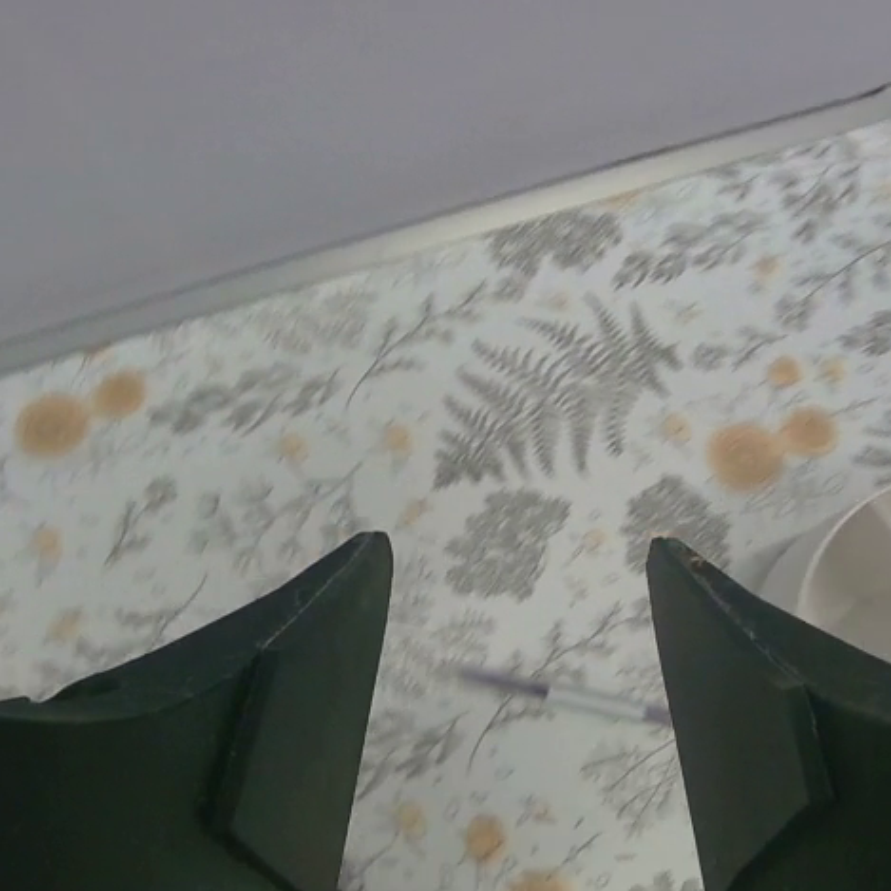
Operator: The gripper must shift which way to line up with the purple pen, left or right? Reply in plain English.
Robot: Horizontally, the purple pen is offset from the gripper to the right.
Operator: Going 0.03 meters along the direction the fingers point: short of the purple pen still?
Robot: yes
